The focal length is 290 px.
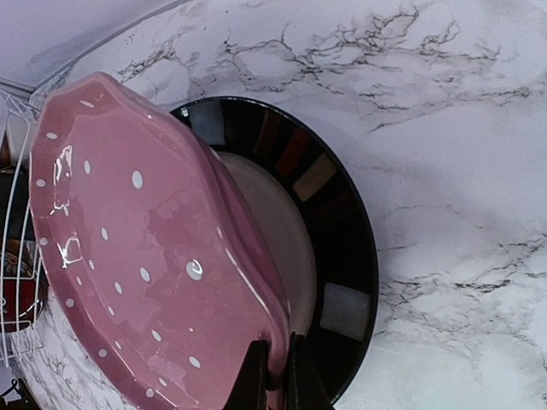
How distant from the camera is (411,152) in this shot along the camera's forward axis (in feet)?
0.462

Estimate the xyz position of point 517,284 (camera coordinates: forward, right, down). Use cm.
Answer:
(10.6, 12.6, 4.1)

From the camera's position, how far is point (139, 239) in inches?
5.08

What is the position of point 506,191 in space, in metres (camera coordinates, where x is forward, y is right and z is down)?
(0.114, 0.121, -0.006)

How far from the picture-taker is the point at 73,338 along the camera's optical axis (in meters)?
0.298

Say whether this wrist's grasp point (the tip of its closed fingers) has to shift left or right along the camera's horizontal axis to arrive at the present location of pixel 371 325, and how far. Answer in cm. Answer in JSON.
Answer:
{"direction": "right", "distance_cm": 4.3}

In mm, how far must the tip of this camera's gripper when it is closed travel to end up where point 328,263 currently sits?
56

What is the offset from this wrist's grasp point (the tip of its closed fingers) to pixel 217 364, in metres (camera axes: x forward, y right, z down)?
(0.023, -0.024, 0.021)

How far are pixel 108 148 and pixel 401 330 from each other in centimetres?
17.2

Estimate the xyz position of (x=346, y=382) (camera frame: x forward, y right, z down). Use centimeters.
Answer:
(11.6, 3.7, 8.3)

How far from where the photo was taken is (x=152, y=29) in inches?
10.66

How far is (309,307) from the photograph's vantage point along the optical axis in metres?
0.144

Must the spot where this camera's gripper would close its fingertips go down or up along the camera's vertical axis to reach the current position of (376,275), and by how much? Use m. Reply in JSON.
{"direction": "up", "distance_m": 0.020}

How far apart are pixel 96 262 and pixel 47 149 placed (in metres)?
0.075

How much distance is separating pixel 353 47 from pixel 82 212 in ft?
0.638

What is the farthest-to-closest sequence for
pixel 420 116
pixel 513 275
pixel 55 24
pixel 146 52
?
pixel 55 24 > pixel 146 52 > pixel 420 116 > pixel 513 275

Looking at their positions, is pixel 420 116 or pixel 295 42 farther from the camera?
pixel 295 42

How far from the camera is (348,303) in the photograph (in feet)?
0.414

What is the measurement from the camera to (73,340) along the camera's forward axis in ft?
0.977

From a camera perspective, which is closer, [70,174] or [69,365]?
[70,174]

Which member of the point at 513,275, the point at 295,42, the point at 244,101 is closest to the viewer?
the point at 513,275

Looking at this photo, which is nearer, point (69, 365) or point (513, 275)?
point (513, 275)

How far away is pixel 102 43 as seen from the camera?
1.096 ft

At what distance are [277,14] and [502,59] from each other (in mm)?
159

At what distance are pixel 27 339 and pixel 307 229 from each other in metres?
0.633

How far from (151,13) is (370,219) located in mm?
329

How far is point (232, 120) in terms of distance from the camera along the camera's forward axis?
17.0 cm
